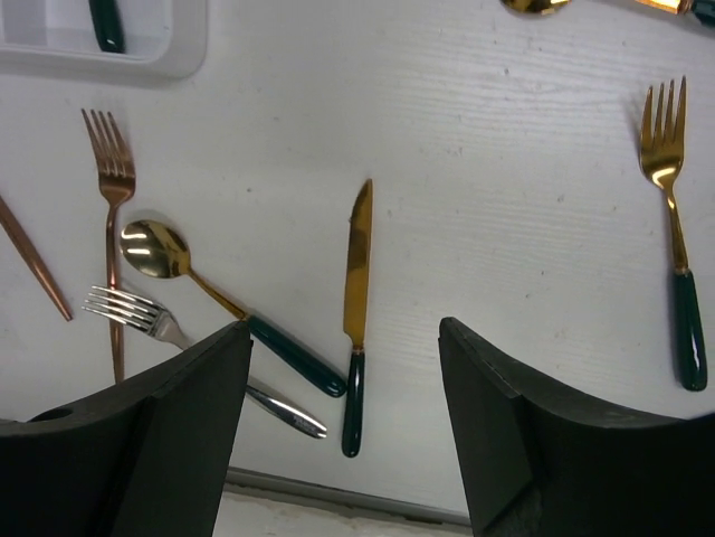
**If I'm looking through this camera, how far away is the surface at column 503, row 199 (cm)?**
27.3 cm

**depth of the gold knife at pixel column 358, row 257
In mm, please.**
292 mm

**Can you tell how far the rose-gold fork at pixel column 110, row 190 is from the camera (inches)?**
11.8 in

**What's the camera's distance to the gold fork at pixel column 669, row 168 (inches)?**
10.1 in

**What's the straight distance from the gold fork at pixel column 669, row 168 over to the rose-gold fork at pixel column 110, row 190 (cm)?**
35.5 cm

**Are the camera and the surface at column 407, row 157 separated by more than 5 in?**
Yes

